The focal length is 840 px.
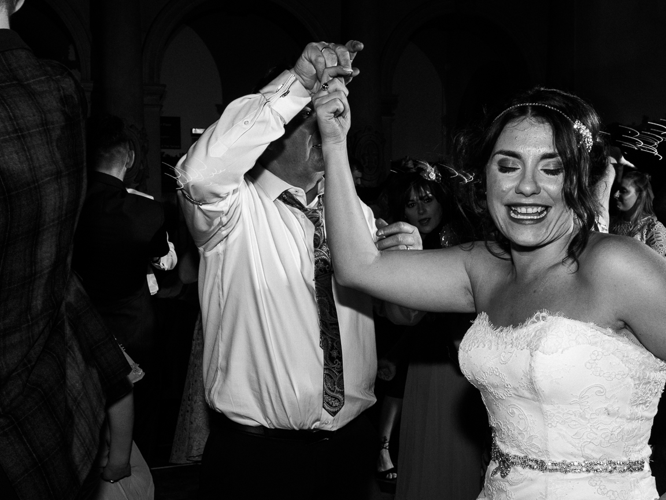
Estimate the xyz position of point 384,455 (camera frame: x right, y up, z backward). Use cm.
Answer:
(30, -120, -485)

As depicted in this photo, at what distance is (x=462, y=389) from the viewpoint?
3.53 metres

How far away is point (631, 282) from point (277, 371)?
3.23 feet

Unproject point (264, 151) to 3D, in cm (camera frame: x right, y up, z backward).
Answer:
(-19, 27, -232)

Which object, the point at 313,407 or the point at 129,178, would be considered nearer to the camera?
the point at 313,407

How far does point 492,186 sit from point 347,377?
765 millimetres

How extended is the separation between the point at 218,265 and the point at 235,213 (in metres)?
0.16

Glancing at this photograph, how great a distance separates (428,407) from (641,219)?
1.46 m

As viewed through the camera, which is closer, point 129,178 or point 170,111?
point 129,178

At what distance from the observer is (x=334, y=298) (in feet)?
7.44

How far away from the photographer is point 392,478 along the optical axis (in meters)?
4.81

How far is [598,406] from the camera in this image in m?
1.54

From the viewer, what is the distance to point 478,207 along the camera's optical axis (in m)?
1.97

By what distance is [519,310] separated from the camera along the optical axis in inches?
65.9

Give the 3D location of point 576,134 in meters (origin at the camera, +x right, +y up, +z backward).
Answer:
(0.48, 0.23, -1.65)

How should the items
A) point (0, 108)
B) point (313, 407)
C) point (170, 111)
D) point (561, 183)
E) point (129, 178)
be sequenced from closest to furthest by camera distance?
point (0, 108) → point (561, 183) → point (313, 407) → point (129, 178) → point (170, 111)

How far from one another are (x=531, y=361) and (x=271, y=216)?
3.23 ft

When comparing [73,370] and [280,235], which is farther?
[280,235]

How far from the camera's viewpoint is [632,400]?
5.09ft

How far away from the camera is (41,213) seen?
4.58ft

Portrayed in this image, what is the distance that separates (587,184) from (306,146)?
0.92 meters

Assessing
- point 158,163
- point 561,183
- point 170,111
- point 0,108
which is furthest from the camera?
point 170,111

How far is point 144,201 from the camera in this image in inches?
154
